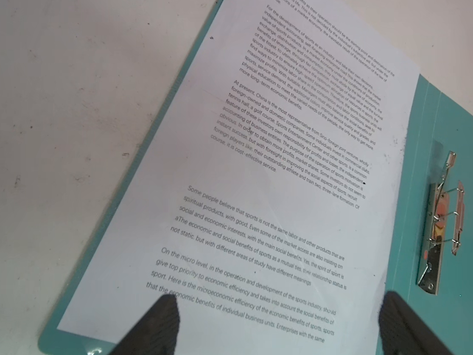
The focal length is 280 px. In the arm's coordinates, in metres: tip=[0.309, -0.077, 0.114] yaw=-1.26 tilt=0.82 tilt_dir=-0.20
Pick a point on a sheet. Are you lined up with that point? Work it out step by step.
Sheet: pixel (250, 226)
Spot straight below the gripper: (197, 269)
Gap right in the image ~ 0.036 m
Gap up in the image ~ 0.024 m
Image right, in the arm's axes = (cos(yaw), sin(yaw)) = (cos(-1.26), sin(-1.26)) = (0.306, -0.952)
Image up, in the arm's axes = (-sin(yaw), cos(yaw)) = (0.952, 0.306)
Move = gap right * image right + gap up * image up = 0.036 * (0.306, -0.952) + 0.024 * (0.952, 0.306) = (0.034, -0.027) m
Goal = tip + move = (0.309, -0.077) + (0.034, -0.027) = (0.343, -0.104) m
Distance to move = sqrt(0.034**2 + (-0.027)**2) = 0.043 m
Lined up (within 0.02 m)? 0.043 >= 0.02, so no
